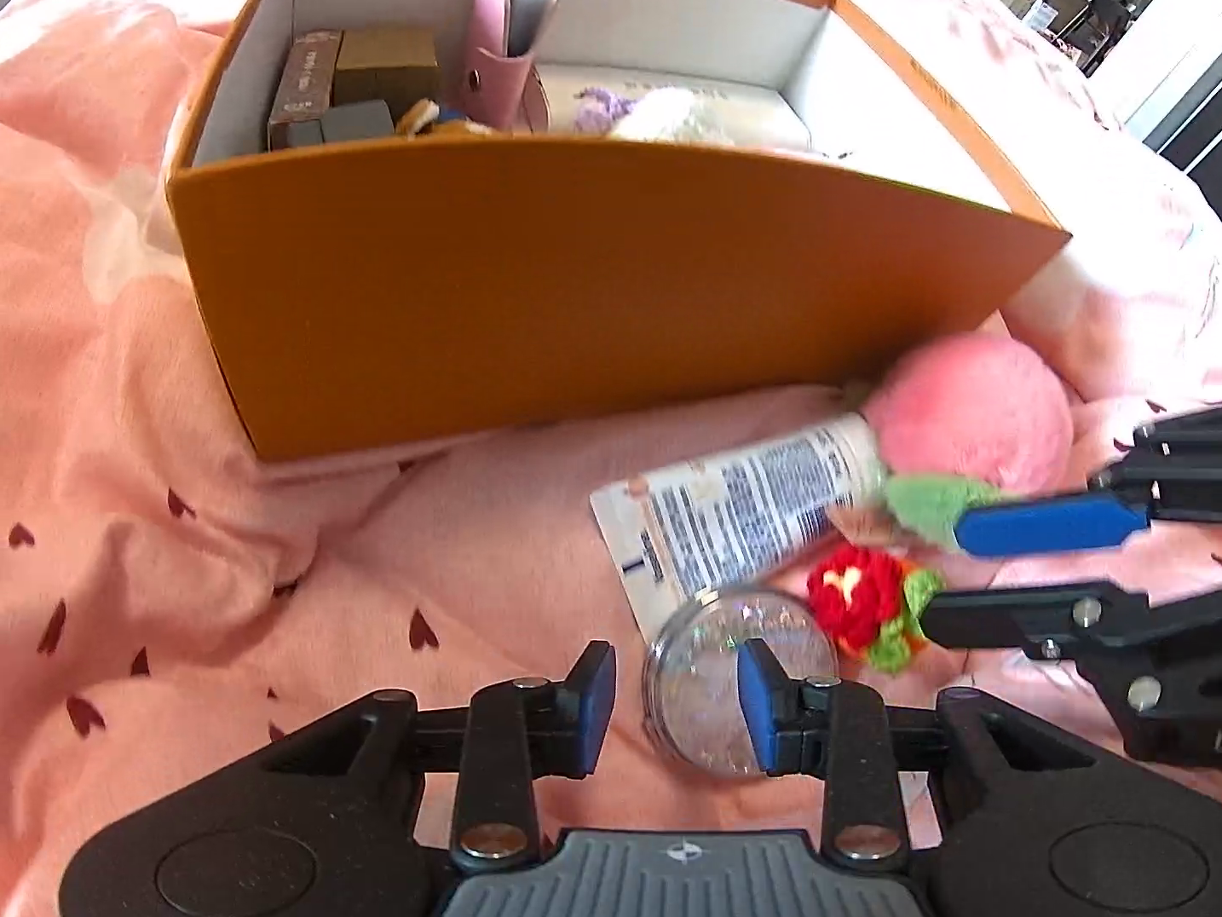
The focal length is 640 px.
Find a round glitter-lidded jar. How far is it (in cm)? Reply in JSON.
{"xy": [690, 699], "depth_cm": 20.2}
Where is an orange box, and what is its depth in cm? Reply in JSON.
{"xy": [388, 291], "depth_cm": 13.7}
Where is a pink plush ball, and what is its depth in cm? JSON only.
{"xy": [975, 406], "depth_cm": 21.3}
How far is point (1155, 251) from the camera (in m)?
0.276
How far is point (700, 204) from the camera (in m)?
0.147
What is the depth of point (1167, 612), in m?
0.103
